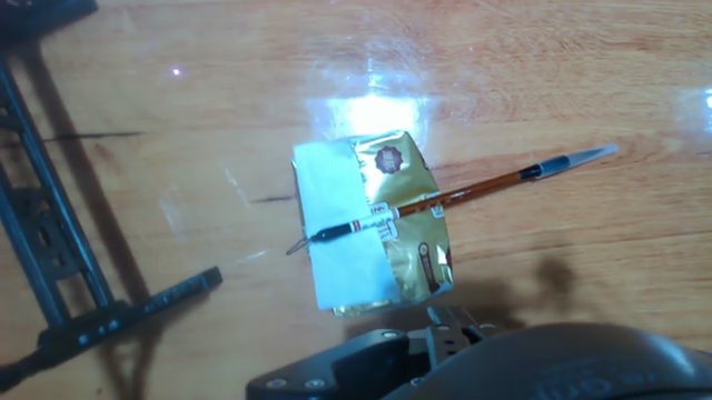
Prompt: Given 40 in, is the spot at <617, 278> nearer the camera than that?
Response: yes

Prompt: Given 30 in, is the spot at <342, 73> nearer the camera than that?
Response: yes

Prompt: Given 40 in, is the spot at <112, 29> nearer the camera than that?
Response: yes

Prompt: Given 32 in, is the spot at <269, 56> nearer the camera than that?
Response: yes

Prompt: Given 40 in, is the spot at <565, 108> nearer the camera than that?
Response: yes

Prompt: Given 20 in, is the spot at <673, 32> nearer the camera than that?
Response: yes

